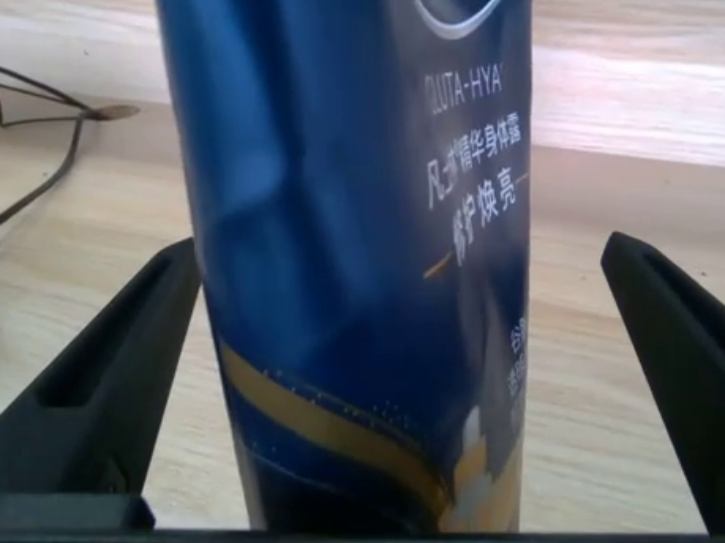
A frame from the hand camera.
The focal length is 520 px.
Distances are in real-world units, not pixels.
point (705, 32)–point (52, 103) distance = 589 mm
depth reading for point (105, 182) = 395 mm
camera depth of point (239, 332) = 64 mm
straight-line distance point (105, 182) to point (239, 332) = 384 mm
